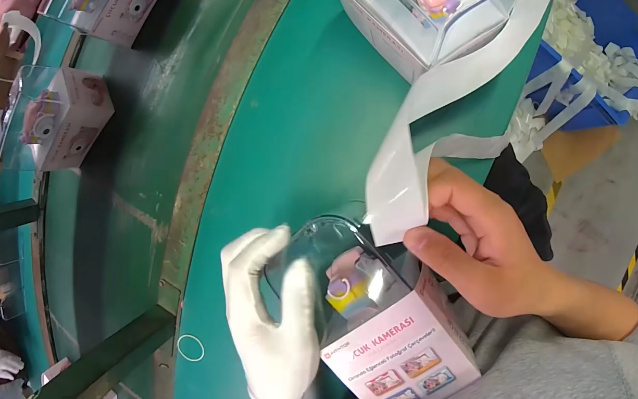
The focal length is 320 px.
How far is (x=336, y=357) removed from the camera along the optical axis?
9.02 inches

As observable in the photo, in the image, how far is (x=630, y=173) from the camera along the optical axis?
884mm

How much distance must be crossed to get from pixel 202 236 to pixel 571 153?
1258 millimetres

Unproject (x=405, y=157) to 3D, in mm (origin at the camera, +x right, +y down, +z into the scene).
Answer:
(50, -25, 183)

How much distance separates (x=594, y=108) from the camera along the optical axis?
61.5 centimetres

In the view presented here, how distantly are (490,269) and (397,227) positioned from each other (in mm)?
66

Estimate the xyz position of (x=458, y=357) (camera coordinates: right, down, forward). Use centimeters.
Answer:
(10.2, 12.0, 20.4)

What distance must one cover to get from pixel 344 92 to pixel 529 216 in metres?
0.305

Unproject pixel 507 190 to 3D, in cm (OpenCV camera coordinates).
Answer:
(25.8, -1.6, 38.9)

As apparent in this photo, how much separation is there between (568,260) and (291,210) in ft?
3.974

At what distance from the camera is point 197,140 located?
39.4 centimetres

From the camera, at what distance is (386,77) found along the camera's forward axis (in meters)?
0.337

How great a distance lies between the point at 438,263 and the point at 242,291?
133mm

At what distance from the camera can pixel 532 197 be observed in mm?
400

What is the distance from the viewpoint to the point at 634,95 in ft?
1.857

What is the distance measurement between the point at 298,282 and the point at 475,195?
0.132m

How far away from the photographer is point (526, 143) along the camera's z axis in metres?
0.914

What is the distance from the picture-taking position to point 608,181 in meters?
0.916
